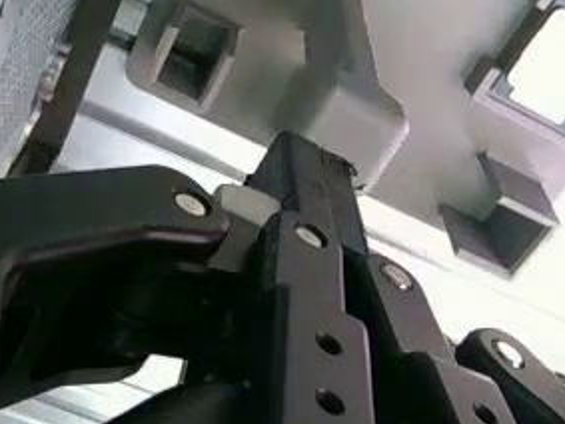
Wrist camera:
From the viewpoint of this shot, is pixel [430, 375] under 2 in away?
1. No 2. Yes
1.
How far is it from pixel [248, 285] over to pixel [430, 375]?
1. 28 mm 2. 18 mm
1.
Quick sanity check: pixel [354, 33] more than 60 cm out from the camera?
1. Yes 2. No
2.
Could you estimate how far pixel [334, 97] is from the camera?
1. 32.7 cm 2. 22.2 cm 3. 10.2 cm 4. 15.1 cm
2.
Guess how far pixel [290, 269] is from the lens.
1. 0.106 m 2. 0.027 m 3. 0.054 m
1.
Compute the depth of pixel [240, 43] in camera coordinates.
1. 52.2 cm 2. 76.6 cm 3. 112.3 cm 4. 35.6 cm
4.
